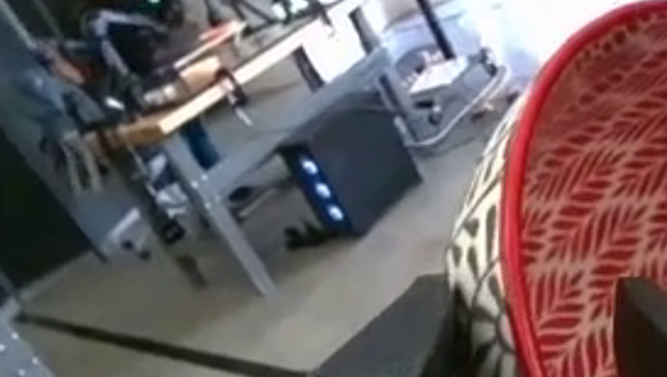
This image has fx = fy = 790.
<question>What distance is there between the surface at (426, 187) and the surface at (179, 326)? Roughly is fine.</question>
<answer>3 feet</answer>
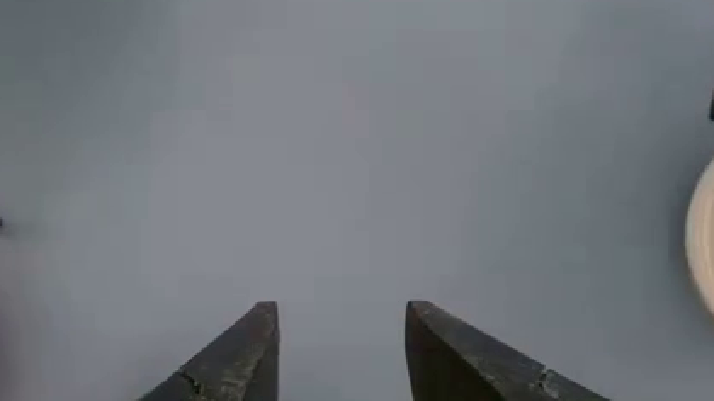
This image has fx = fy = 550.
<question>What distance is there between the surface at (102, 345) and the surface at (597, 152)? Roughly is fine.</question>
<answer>1 foot</answer>
